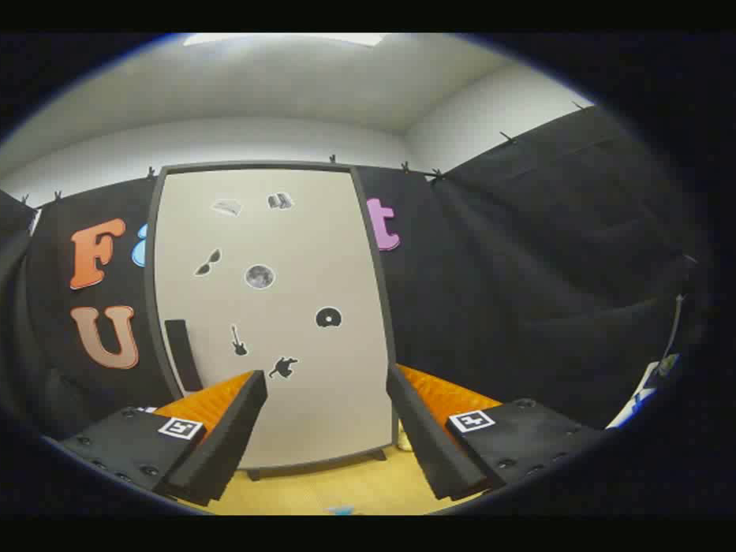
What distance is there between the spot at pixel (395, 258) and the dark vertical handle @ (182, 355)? 939 millimetres.
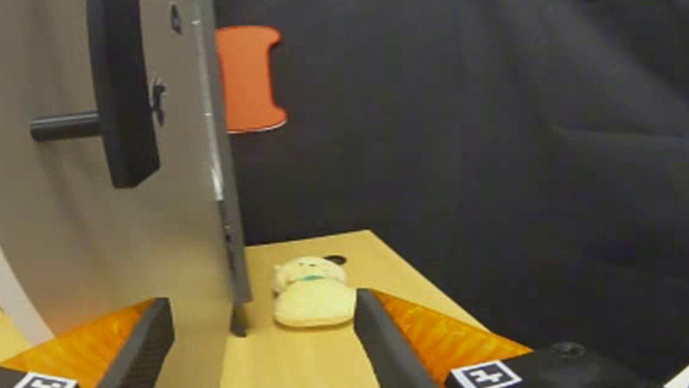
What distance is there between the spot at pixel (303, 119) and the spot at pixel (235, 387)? 710 millimetres.
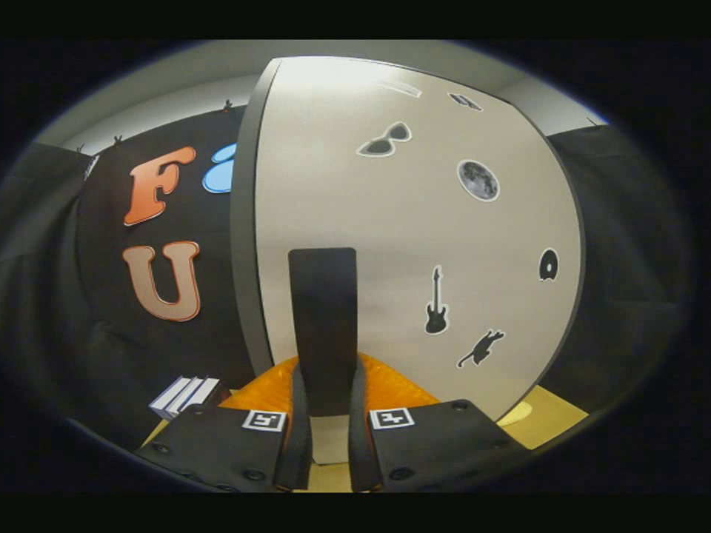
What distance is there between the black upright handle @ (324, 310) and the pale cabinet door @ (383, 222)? 80 millimetres.
